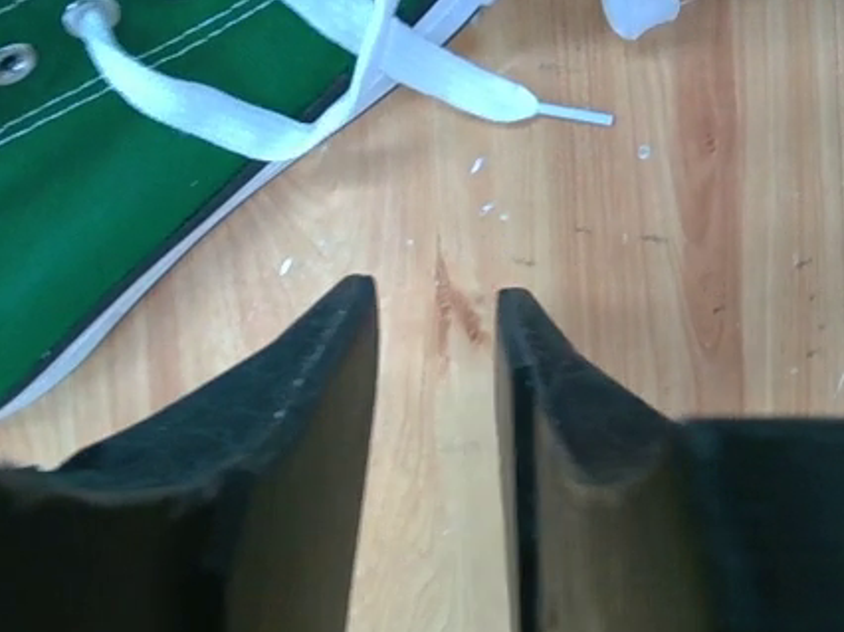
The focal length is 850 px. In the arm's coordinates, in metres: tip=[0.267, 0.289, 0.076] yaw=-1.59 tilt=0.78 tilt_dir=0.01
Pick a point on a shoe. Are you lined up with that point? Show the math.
Shoe: pixel (181, 4)
Spot straight below the gripper: (452, 246)
Offset right in the picture ≈ -0.050 m
Offset up in the picture ≈ 0.054 m
Picture right, in the arm's axes = (cos(yaw), sin(yaw)) = (cos(-1.59), sin(-1.59)) = (-0.019, -1.000)
Picture up, in the arm's axes = (-sin(yaw), cos(yaw)) = (1.000, -0.019)
Move = offset right × picture right + offset up × picture up = -0.050 × (-0.019, -1.000) + 0.054 × (1.000, -0.019) = (0.055, 0.049) m
Target = tip + move = (0.267, 0.289) + (0.055, 0.049) = (0.322, 0.338) m
Length of the move = √(0.055² + 0.049²) = 0.074 m
Lined up (within 0.02 m)? 0.074 ≥ 0.02, so no
